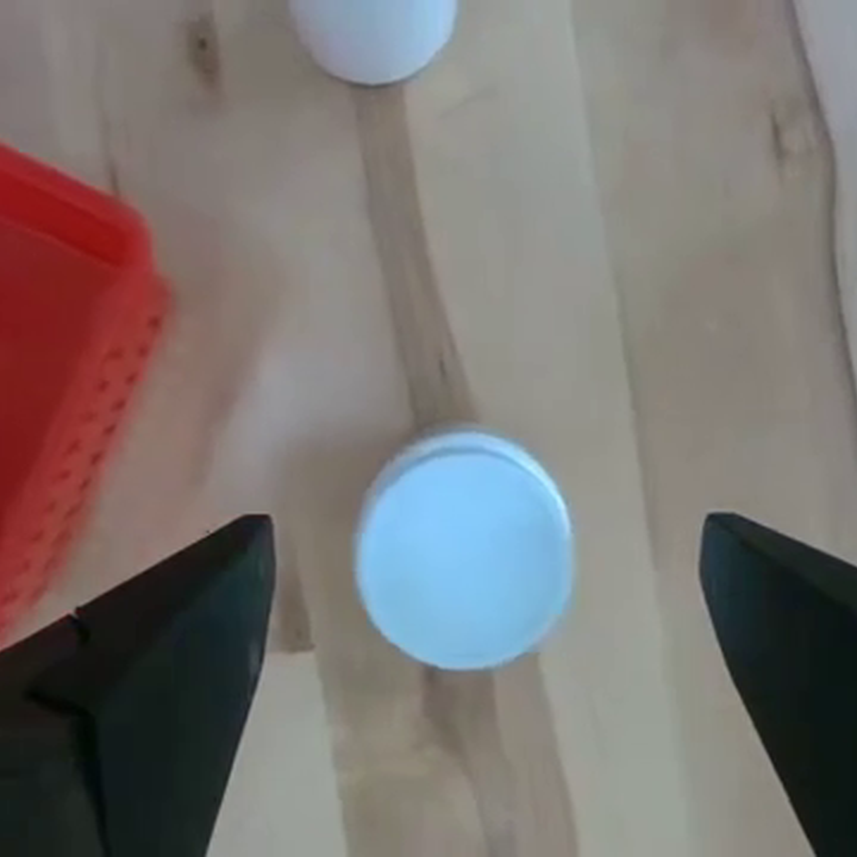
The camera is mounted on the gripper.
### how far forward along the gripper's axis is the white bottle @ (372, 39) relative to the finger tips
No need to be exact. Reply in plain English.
10 cm forward.

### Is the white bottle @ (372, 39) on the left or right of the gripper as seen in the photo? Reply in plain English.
left

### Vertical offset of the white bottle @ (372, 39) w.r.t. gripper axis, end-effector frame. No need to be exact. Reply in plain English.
Should be 8 cm up.

